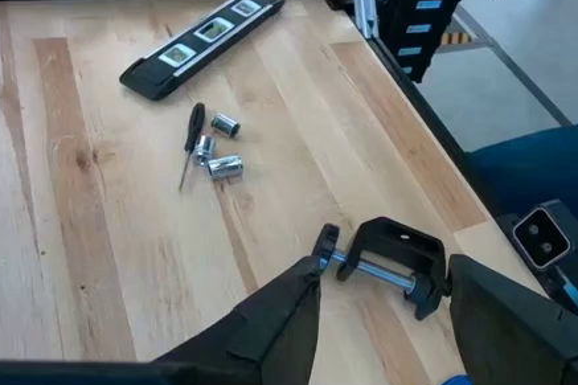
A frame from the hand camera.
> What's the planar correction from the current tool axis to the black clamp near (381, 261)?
right: 1.4 centimeters and down: 11.1 centimeters
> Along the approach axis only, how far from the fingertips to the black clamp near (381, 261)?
about 21.6 centimeters
